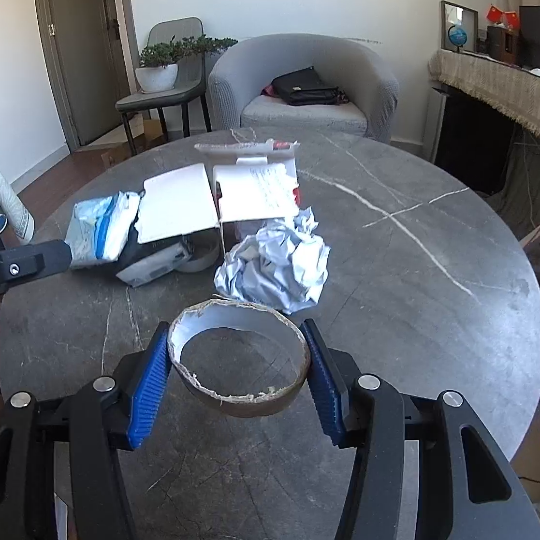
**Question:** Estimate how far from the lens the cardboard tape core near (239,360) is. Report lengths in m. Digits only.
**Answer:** 0.148

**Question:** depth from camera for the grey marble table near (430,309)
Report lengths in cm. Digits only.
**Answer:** 15.5

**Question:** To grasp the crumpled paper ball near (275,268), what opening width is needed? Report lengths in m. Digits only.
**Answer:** 0.061

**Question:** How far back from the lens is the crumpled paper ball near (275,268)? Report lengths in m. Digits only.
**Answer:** 0.137

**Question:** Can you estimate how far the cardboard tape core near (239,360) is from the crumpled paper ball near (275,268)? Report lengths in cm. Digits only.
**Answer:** 5.3

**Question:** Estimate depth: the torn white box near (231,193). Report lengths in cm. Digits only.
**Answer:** 19.0

